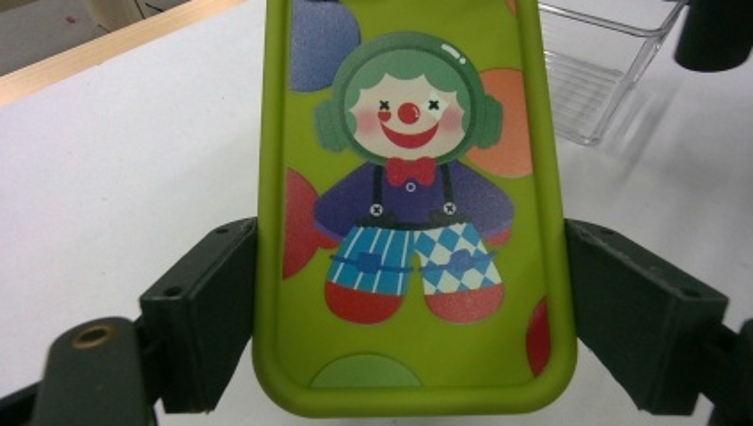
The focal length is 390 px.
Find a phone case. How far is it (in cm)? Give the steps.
Position in the image: (414, 318)
Endpoints: (260, 208), (560, 208)
Apparent span = 560 - 260 = 300 px
Actual span ~ 6.9 cm
Depth = focal length * actual span / apparent span = 390 * 6.9 / 300 = 9.0 cm
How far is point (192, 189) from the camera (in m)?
0.235
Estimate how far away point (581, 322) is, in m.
0.084
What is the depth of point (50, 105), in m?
0.287
